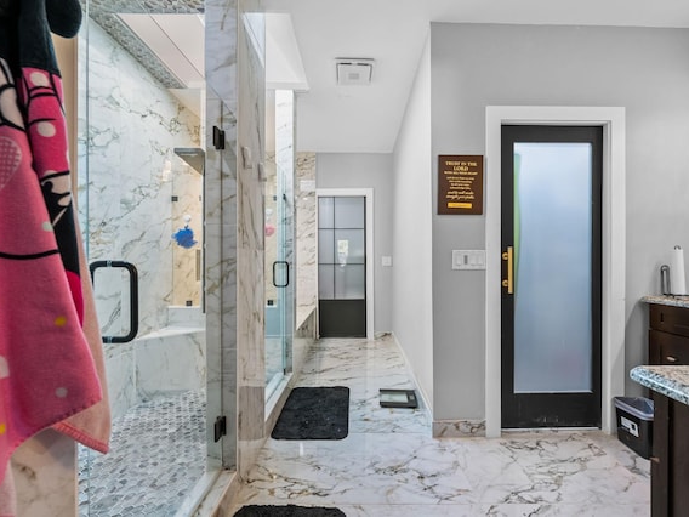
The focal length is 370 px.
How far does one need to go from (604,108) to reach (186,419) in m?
3.22

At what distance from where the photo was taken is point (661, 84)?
2.32m

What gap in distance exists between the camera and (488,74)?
7.55 feet

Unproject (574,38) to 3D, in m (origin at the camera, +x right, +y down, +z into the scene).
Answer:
(1.47, -1.41, 2.31)

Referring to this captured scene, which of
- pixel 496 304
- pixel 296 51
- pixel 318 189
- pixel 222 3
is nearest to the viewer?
pixel 222 3

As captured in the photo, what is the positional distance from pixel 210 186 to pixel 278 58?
170 centimetres

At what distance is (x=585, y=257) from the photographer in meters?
2.37

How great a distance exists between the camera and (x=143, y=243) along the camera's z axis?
8.98 ft

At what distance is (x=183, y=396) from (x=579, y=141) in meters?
3.11

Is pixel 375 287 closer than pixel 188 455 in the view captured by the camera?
No

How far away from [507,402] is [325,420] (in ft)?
3.98

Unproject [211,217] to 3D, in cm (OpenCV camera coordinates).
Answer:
(-63, -19, 176)

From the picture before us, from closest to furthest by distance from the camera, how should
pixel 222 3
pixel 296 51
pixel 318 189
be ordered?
pixel 222 3 < pixel 296 51 < pixel 318 189

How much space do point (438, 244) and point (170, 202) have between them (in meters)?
2.00

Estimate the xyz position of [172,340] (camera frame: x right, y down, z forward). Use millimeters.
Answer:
(-1254, 601, 2727)

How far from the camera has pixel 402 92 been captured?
330 cm

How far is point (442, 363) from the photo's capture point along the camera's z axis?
2.29 m

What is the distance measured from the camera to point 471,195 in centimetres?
229

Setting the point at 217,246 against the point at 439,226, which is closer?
the point at 217,246

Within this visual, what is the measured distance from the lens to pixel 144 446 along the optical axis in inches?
80.1

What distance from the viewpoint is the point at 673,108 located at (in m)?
2.31

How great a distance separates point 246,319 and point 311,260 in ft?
10.7

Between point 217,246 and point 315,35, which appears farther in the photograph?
point 315,35
